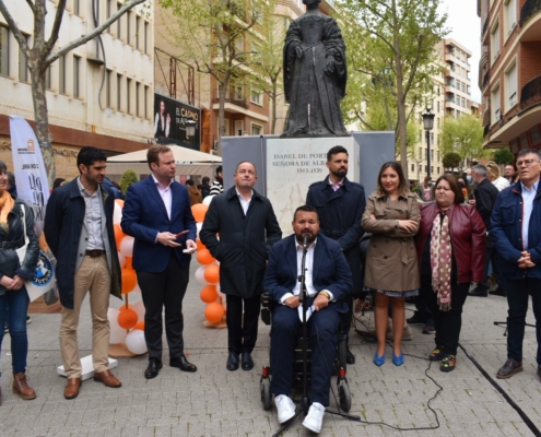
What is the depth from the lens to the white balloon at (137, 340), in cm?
594.5
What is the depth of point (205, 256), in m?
7.141
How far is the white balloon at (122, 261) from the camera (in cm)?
609.0
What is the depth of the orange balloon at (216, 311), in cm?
713.7
